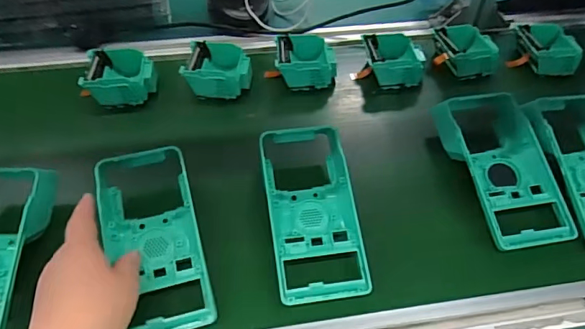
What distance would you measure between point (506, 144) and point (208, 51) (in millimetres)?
387

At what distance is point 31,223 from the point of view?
40.2 cm

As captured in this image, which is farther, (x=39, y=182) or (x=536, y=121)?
(x=536, y=121)

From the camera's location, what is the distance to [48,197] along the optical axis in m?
0.427

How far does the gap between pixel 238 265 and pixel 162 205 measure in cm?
11.2

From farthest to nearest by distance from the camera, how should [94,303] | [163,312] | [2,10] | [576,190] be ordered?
[2,10]
[576,190]
[163,312]
[94,303]

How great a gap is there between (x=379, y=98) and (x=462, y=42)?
16.7 cm

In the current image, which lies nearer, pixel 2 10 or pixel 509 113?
pixel 509 113

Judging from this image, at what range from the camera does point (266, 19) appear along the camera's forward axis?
688 mm

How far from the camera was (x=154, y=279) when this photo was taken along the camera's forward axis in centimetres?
38.8

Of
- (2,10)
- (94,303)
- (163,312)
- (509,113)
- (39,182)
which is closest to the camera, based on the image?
(94,303)

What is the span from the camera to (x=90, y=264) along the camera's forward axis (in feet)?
1.127

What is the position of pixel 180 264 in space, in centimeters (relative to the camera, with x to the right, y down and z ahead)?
(-9.9, 8.8, 39.8)

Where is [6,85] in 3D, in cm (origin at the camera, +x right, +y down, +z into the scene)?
(-32.9, -9.0, 52.2)

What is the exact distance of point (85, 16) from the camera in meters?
0.639

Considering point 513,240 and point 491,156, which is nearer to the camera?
point 513,240

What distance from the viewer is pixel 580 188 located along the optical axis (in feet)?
1.531

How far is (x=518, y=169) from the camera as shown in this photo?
47.8 centimetres

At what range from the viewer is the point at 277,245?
0.407 m

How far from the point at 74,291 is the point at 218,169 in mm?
210

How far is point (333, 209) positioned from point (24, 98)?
1.267 ft

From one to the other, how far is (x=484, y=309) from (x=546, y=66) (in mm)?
382

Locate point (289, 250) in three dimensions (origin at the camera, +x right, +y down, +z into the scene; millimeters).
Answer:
(-3, 77, 407)
